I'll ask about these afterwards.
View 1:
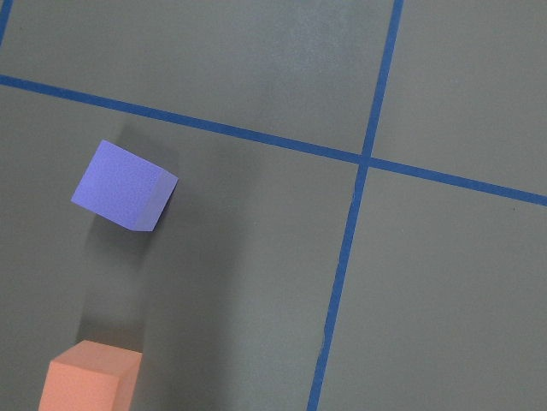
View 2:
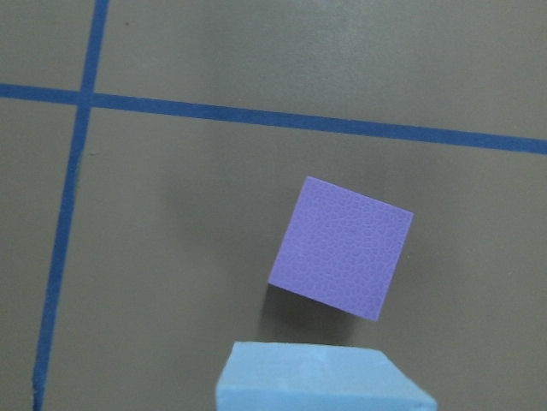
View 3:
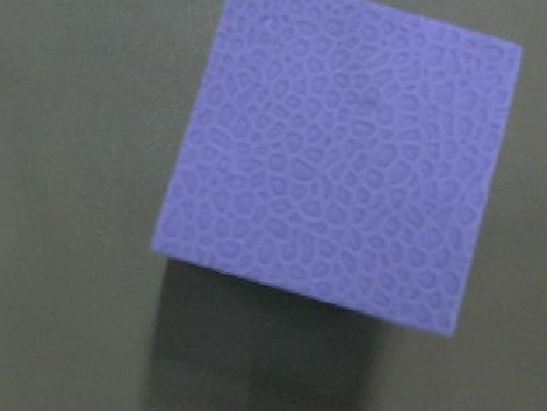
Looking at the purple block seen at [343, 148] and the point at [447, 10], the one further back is the point at [447, 10].
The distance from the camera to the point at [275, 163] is 0.126 metres.
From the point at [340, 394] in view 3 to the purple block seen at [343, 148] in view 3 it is 0.088 metres.
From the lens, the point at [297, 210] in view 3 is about 0.126 metres away.
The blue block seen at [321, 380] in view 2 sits 0.115 metres from the camera.
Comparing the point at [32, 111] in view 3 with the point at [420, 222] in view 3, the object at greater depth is the point at [32, 111] in view 3.
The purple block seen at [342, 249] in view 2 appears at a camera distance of 0.212 metres.
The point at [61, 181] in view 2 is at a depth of 0.280 metres.
